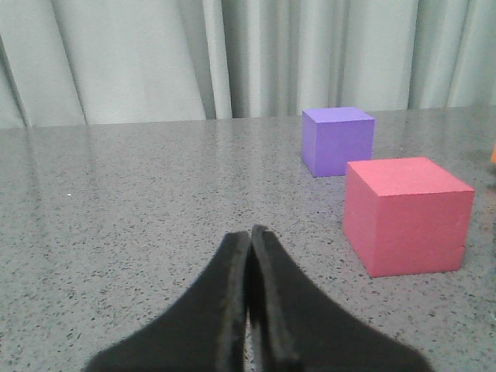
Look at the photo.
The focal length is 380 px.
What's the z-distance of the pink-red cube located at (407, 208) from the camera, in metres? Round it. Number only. 0.23
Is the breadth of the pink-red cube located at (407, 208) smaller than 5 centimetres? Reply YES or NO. NO
